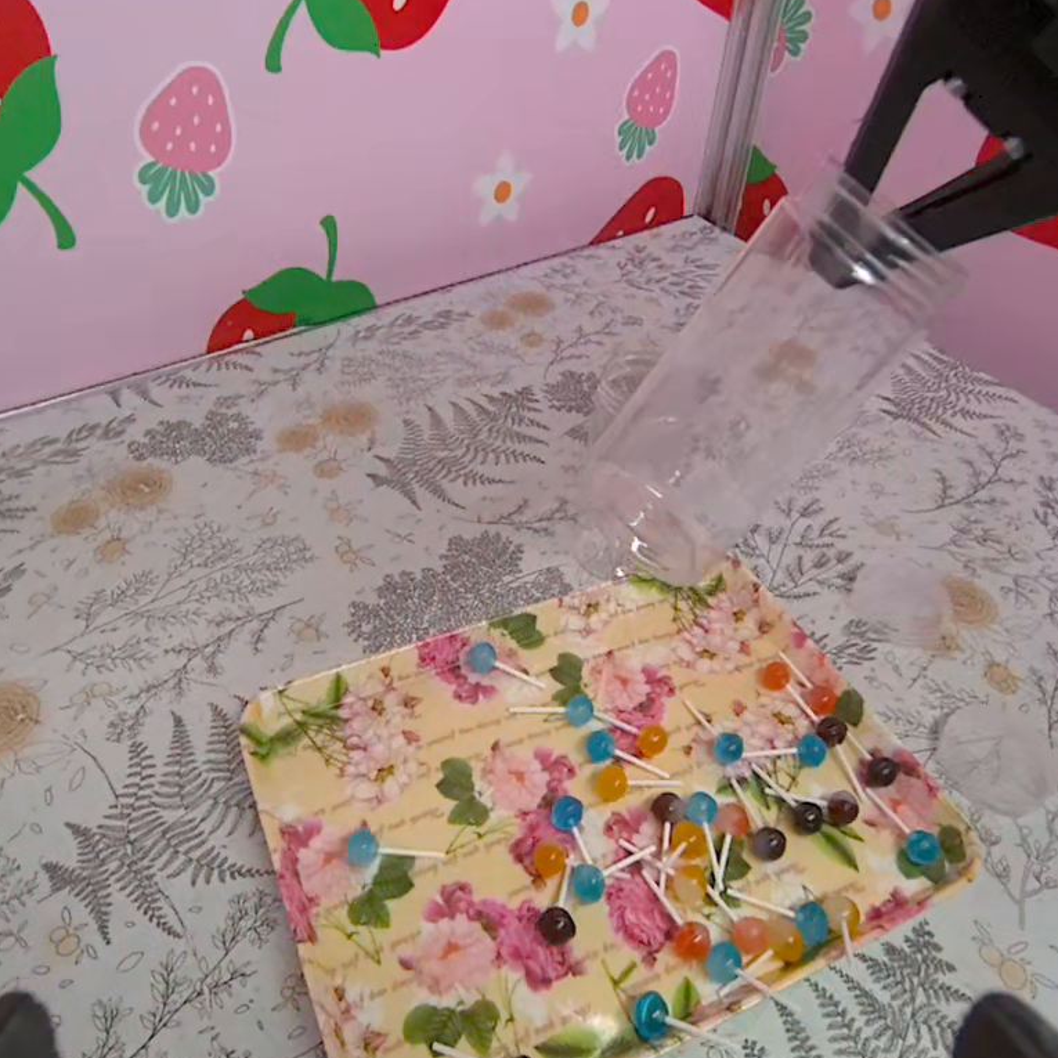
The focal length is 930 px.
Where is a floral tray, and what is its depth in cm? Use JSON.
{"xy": [371, 746], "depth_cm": 43.7}
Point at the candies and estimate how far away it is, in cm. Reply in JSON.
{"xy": [712, 833], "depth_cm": 41.0}
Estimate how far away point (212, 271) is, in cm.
67.9
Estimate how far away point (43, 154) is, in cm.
57.4
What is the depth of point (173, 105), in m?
0.608
